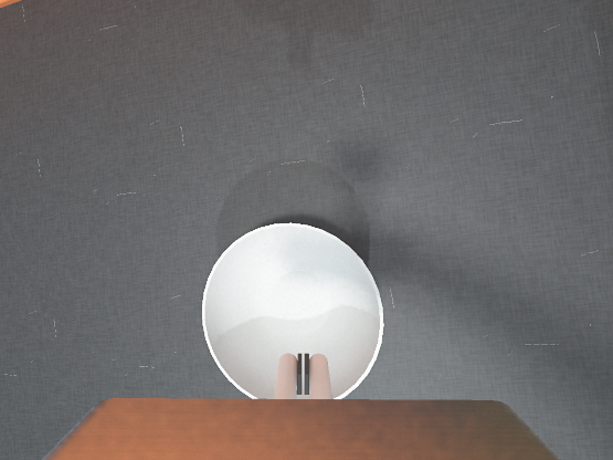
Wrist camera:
In the camera picture, the vertical way to aim at point (360, 37) is up.
Measured against the claw, point (360, 37) lies right.
Lining my fingers up with point (95, 364) takes a sideways move of 28 cm left.
The depth of point (95, 364) is 39 cm.
Seen from the wrist camera, point (403, 327) is offset from the fingertips by 11 cm right.
